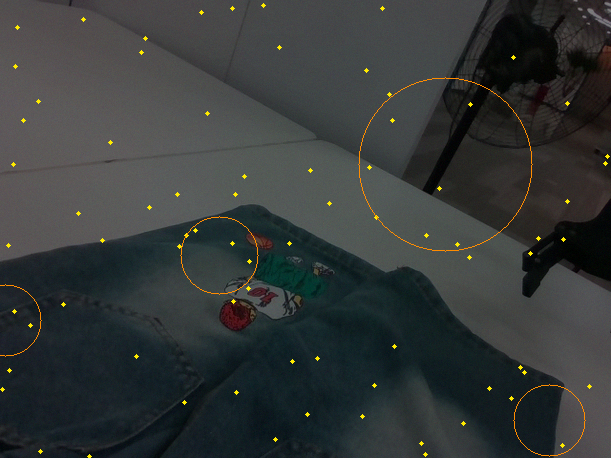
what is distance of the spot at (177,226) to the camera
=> 528 mm
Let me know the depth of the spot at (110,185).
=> 560 mm
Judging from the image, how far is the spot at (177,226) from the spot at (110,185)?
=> 86 mm
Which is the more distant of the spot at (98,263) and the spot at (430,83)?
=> The spot at (430,83)
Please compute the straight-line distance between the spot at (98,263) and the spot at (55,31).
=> 710 mm
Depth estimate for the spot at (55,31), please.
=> 979 mm
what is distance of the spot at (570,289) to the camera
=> 761 mm
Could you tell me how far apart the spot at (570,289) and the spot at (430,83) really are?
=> 380 mm
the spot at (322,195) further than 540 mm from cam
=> Yes
